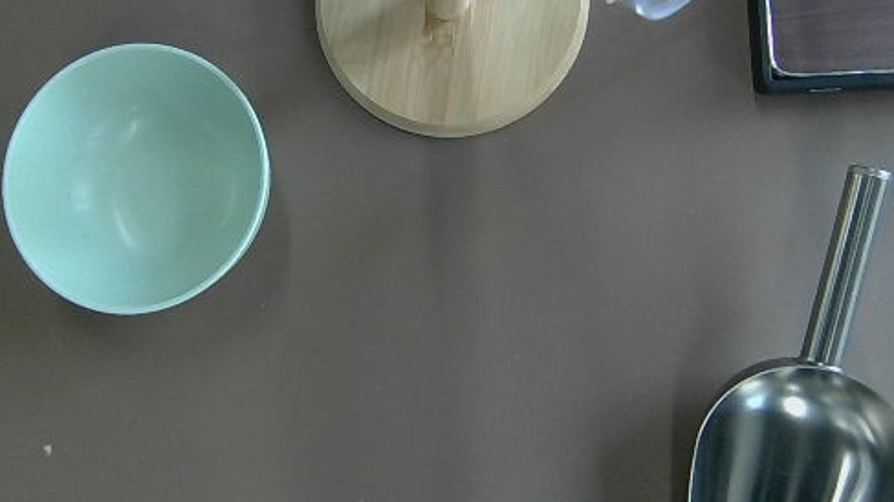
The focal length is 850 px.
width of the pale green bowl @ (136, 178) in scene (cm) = 13.5
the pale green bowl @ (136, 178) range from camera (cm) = 46.1
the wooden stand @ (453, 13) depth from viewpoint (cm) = 45.2
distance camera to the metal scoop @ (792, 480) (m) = 0.407
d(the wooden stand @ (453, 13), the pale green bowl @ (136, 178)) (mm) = 194
